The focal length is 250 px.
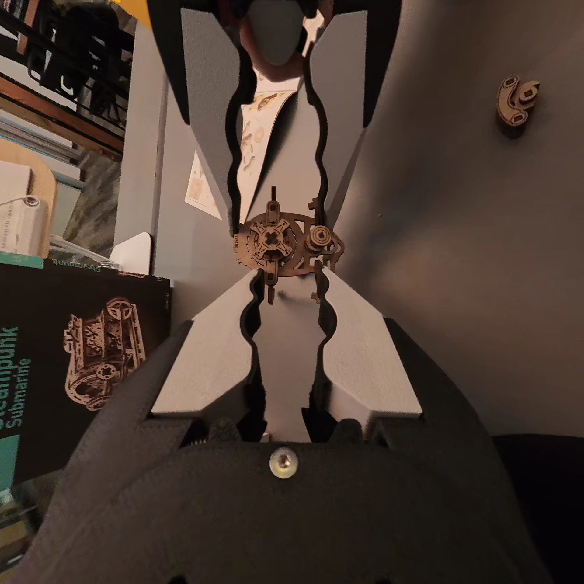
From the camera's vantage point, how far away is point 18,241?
26.7cm

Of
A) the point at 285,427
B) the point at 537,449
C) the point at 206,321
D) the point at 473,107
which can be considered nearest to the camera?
the point at 206,321

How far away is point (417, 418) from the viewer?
6.2cm

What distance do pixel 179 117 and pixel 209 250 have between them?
0.848 ft

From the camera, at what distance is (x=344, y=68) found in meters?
0.109

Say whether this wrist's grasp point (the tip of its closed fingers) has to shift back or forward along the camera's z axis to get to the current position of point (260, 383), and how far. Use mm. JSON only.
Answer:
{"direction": "forward", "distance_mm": 74}

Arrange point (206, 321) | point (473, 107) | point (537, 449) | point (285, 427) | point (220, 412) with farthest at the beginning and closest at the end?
point (285, 427)
point (473, 107)
point (537, 449)
point (206, 321)
point (220, 412)

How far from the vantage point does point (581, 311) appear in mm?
121

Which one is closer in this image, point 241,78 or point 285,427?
point 241,78

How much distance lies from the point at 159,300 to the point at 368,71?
32.4 cm

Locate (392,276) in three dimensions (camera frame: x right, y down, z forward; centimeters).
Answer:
(7.2, -1.1, 17.5)

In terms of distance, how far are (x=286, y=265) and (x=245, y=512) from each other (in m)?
0.122

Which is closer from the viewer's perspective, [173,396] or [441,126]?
[173,396]

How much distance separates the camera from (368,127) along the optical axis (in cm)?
19.9

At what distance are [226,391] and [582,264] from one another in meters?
0.178

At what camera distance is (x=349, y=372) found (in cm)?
7.3

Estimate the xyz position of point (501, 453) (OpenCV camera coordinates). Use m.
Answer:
(0.108, 0.083, 0.126)

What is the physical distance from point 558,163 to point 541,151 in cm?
1.1

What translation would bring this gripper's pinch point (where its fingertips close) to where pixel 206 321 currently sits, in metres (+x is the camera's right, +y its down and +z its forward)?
(-0.032, 0.026, -0.059)

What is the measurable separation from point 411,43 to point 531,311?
210mm

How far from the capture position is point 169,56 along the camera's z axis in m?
0.108

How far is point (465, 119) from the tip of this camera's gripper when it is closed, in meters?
0.150

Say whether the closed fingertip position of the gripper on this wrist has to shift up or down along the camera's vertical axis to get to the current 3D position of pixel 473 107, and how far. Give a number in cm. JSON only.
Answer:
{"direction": "up", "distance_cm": 10.4}

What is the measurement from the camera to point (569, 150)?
0.426ft

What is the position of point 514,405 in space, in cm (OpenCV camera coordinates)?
(11.9, 6.1, 13.1)

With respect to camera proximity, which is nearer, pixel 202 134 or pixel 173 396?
pixel 173 396

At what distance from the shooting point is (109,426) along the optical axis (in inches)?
2.38
